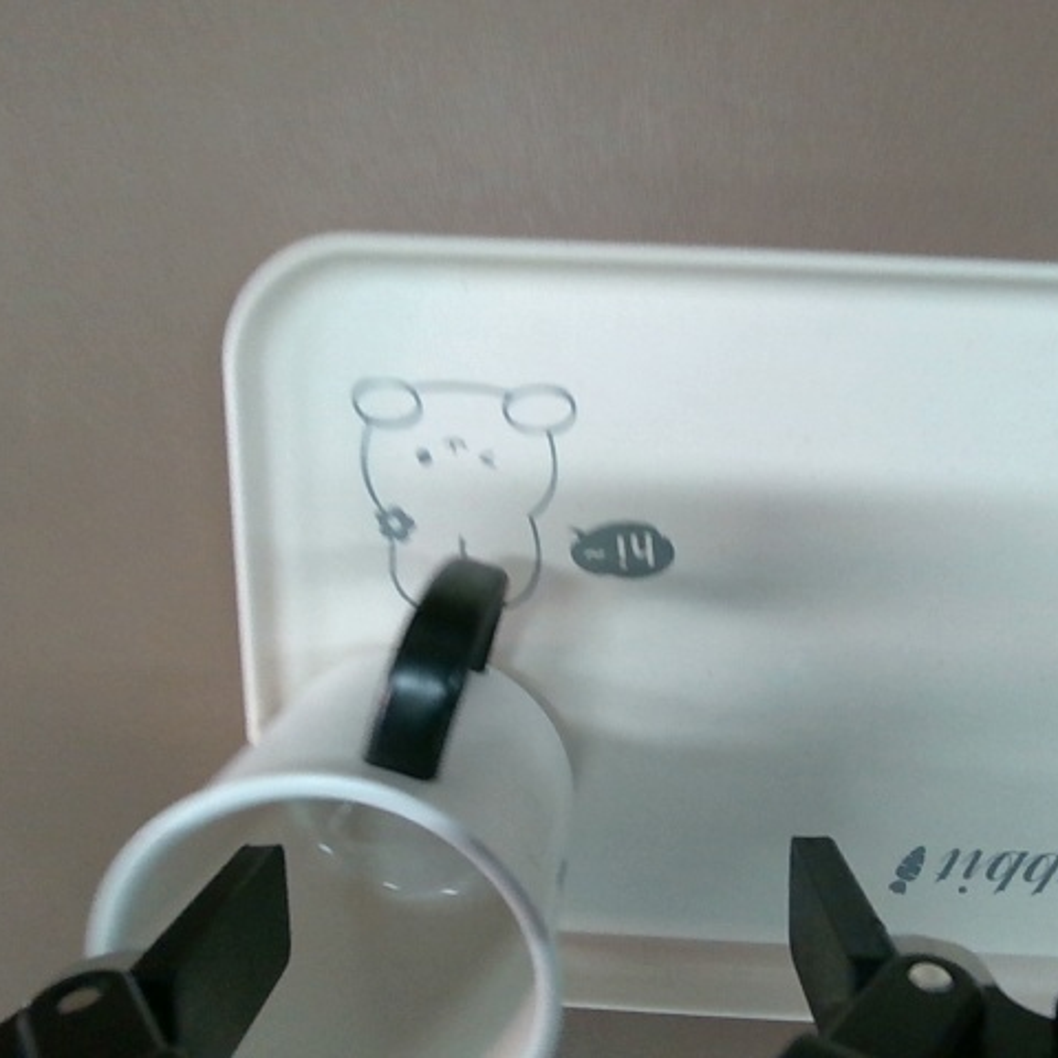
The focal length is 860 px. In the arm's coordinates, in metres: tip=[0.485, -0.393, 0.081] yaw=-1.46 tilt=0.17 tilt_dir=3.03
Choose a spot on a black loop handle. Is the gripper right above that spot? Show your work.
Black loop handle: pixel (439, 664)
Where the gripper would land: (572, 682)
Gap right in the image ≈ -0.022 m
Gap up in the image ≈ 0.034 m
Image right, in the arm's axes = (cos(yaw), sin(yaw)) = (cos(-1.46), sin(-1.46)) = (0.111, -0.994)
Image up, in the arm's axes = (-sin(yaw), cos(yaw)) = (0.994, 0.111)
Move = gap right · image right + gap up · image up = -0.022 · (0.111, -0.994) + 0.034 · (0.994, 0.111) = (0.031, 0.026) m
Goal = tip + move = (0.485, -0.393) + (0.031, 0.026) = (0.516, -0.367) m
Distance to move = √(0.031² + 0.026²) = 0.040 m
Lined up (within 0.02 m)? 0.040 ≥ 0.02, so no
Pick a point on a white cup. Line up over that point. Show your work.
White cup: pixel (514, 761)
Where the gripper would land: (572, 682)
Gap right in the image ≈ -0.011 m
Gap up in the image ≈ 0.000 m
Image right, in the arm's axes = (cos(yaw), sin(yaw)) = (cos(-1.46), sin(-1.46)) = (0.111, -0.994)
Image up, in the arm's axes = (-sin(yaw), cos(yaw)) = (0.994, 0.111)
Move = gap right · image right + gap up · image up = -0.011 · (0.111, -0.994) + 0.000 · (0.994, 0.111) = (-0.001, 0.011) m
Goal = tip + move = (0.485, -0.393) + (-0.001, 0.011) = (0.484, -0.382) m
Distance to move = √((-0.001)² + 0.011²) = 0.011 m
Lined up before the move (within 0.02 m)? 0.011 < 0.02, so yes
